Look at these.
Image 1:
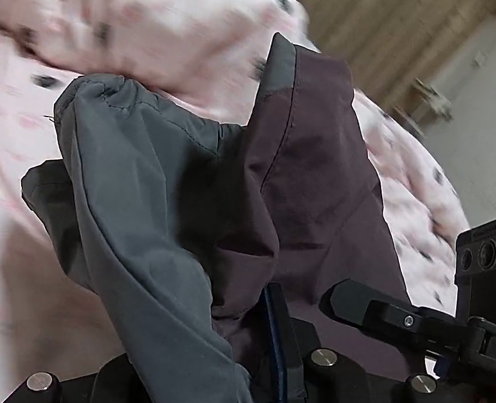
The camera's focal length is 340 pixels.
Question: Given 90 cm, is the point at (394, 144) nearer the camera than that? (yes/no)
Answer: yes

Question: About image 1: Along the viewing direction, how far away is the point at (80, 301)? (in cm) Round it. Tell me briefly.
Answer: Around 18 cm.

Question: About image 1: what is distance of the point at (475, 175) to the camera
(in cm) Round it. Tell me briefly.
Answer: The point at (475, 175) sits about 163 cm away.

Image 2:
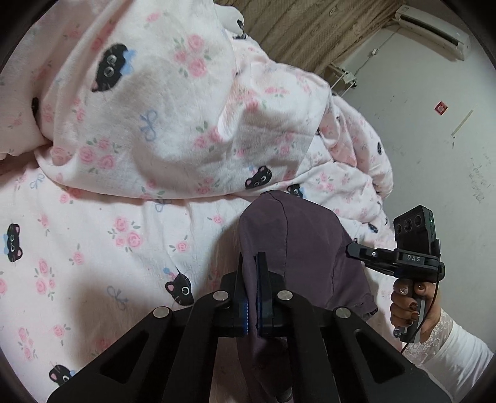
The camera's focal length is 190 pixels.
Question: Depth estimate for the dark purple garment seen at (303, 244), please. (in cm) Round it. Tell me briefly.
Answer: The dark purple garment seen at (303, 244) sits about 15 cm away.

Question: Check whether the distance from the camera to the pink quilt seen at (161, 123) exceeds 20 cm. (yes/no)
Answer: no

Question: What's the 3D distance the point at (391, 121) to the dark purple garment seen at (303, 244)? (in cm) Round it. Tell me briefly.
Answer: Close to 170 cm.

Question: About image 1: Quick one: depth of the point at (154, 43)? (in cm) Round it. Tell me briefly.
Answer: The depth is 35 cm.

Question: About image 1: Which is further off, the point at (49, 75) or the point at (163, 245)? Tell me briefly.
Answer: The point at (49, 75) sits farther back.

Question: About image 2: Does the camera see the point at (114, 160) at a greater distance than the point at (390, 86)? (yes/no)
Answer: no

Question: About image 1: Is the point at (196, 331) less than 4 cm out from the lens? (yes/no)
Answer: no

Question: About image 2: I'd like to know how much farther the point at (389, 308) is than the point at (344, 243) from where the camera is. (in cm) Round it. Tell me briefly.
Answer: The gap is 8 cm.

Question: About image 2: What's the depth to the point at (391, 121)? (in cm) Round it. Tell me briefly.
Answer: 114 cm, roughly.

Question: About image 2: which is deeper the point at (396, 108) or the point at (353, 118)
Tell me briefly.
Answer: Farther: the point at (396, 108)

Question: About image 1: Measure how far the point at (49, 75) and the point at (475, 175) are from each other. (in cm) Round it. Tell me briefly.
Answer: Roughly 205 cm in a straight line.

